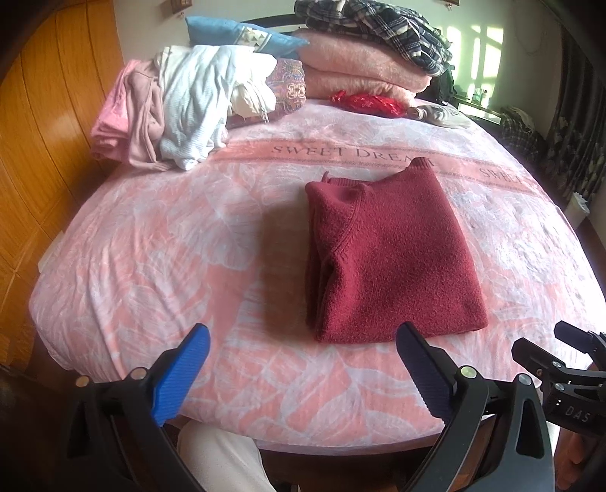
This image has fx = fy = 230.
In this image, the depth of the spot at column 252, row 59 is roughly 0.498 metres.
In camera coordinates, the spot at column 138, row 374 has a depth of 0.062 metres.
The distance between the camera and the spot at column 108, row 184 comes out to 0.599 metres.
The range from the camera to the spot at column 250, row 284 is 0.310 metres.
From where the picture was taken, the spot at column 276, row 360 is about 0.246 metres away.
